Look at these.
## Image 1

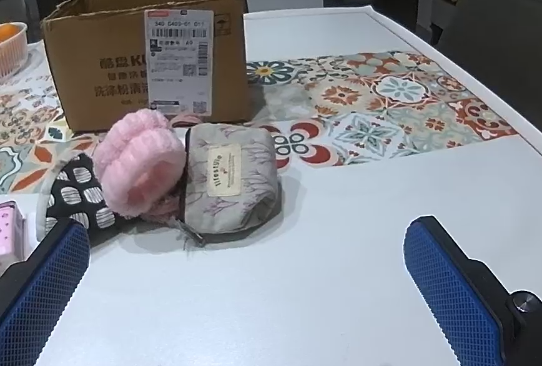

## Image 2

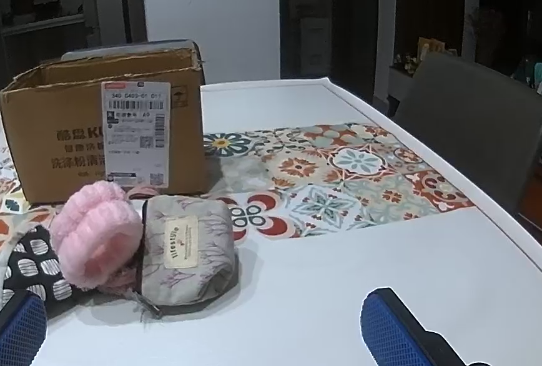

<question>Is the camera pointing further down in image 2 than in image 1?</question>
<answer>no</answer>
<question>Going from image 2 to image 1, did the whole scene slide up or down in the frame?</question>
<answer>up</answer>
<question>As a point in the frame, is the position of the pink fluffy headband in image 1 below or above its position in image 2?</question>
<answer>above</answer>
